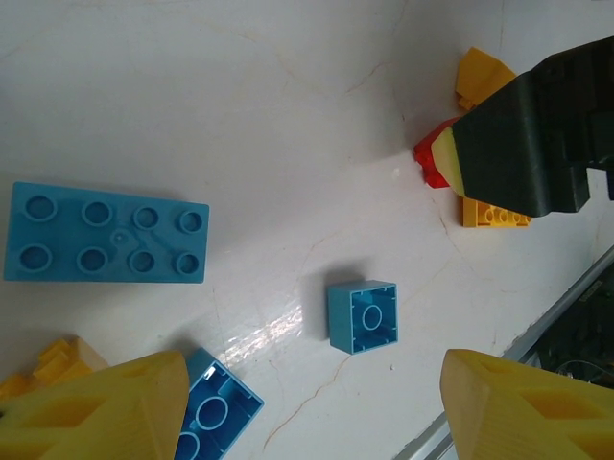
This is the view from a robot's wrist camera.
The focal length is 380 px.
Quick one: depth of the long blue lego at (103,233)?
The range from the camera to the long blue lego at (103,233) is 5.1 inches.
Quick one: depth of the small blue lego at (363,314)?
The range from the camera to the small blue lego at (363,314) is 7.5 inches.
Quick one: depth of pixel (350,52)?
The range from the camera to pixel (350,52) is 8.4 inches.
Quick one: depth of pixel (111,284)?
The range from the camera to pixel (111,284) is 5.9 inches.
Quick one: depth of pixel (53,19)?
The range from the camera to pixel (53,19) is 5.5 inches.
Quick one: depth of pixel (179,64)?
The range from the camera to pixel (179,64) is 6.4 inches.
